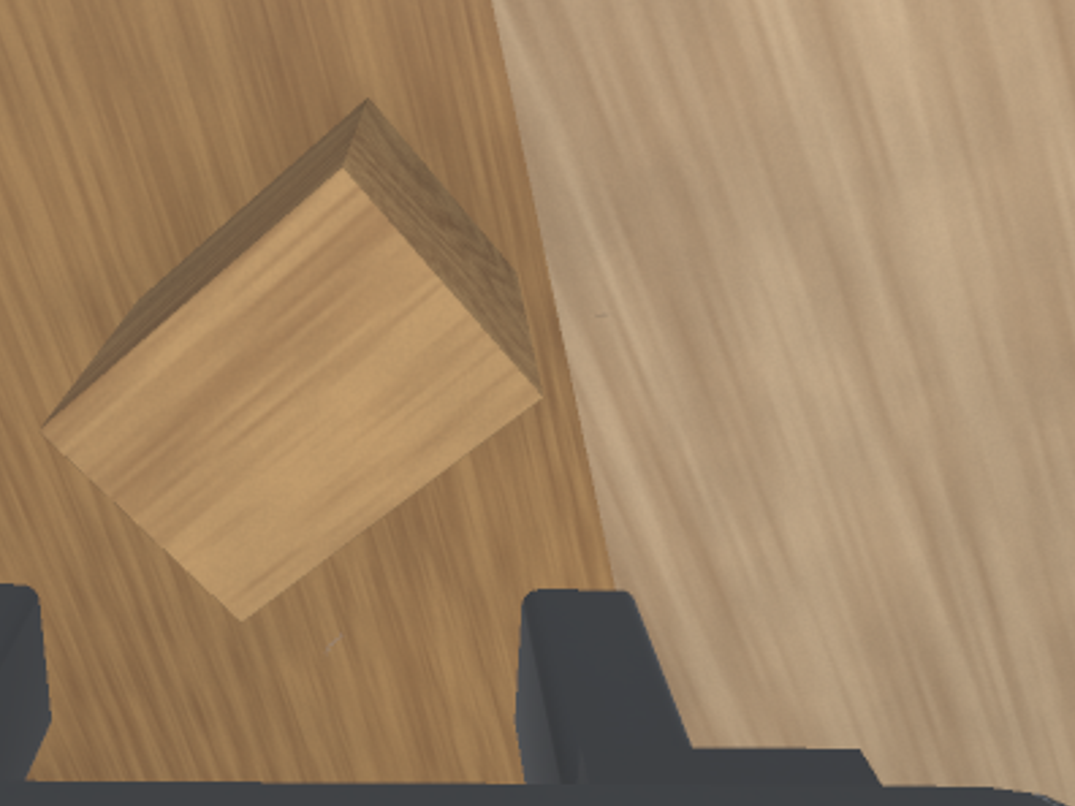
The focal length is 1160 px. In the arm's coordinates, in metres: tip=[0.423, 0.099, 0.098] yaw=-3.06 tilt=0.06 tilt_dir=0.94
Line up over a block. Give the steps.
Block: pixel (305, 367)
Going straight down, the gripper lands at: (335, 405)
Offset right in the picture ≈ -0.004 m
Offset up in the picture ≈ 0.006 m
Picture right, in the arm's axes = (cos(yaw), sin(yaw)) = (cos(-3.06), sin(-3.06)) = (-0.997, -0.082)
Picture up, in the arm's axes = (-sin(yaw), cos(yaw)) = (0.082, -0.997)
Move = offset right * picture right + offset up * picture up = -0.004 * (-0.997, -0.082) + 0.006 * (0.082, -0.997) = (0.004, -0.006) m
Goal = tip + move = (0.423, 0.099) + (0.004, -0.006) = (0.427, 0.093) m
Distance to move = sqrt(0.004^2 + (-0.006)^2) = 0.007 m
Lined up before moving (within 0.02 m)? 0.007 < 0.02, so yes
